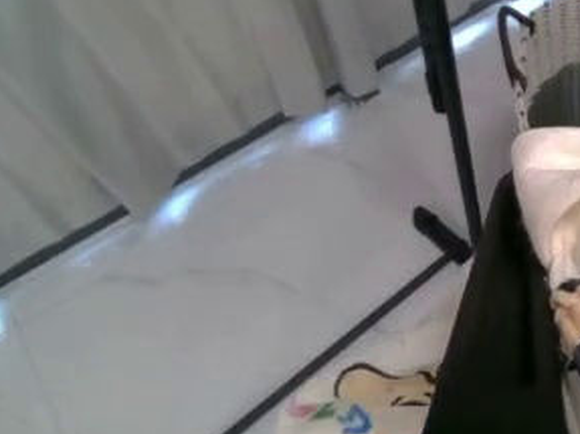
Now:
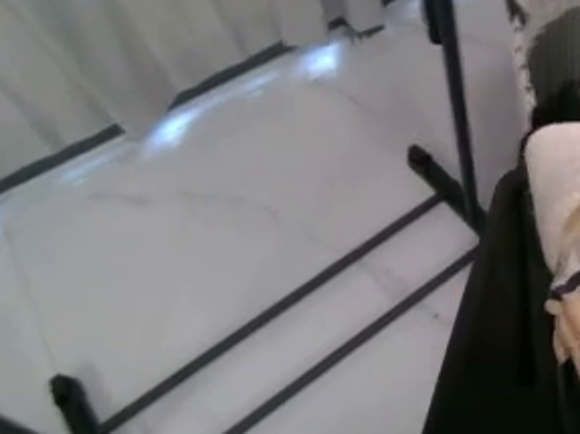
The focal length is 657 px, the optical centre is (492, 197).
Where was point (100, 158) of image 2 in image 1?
[105, 240]
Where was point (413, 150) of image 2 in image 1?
[418, 211]
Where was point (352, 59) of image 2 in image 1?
[350, 124]
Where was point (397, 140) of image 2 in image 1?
[401, 202]
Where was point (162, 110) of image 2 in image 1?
[166, 188]
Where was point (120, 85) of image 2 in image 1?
[124, 167]
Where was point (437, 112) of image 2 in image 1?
[441, 172]
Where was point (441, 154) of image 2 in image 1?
[447, 214]
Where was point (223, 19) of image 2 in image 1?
[222, 94]
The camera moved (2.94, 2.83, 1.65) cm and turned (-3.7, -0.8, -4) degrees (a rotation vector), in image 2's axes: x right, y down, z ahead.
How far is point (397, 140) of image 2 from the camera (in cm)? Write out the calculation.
Same point in image 1: (401, 202)
Lens distortion: small
Without the rotation = (401, 202) rotated by (3.7, 0.8, 4) degrees = (412, 154)
Shift in x = 412 − 397 = 15 px
Pixels from centre = 412 − 492 = -80 px
Depth = (focal length × move right − pixels from centre × move ahead) ÷ shift = (657 × 2.94 − (-80) × 1.65) ÷ 15 = (1931.58 − (-132)) ÷ 15 = 2063.58 ÷ 15 = 137.6 cm
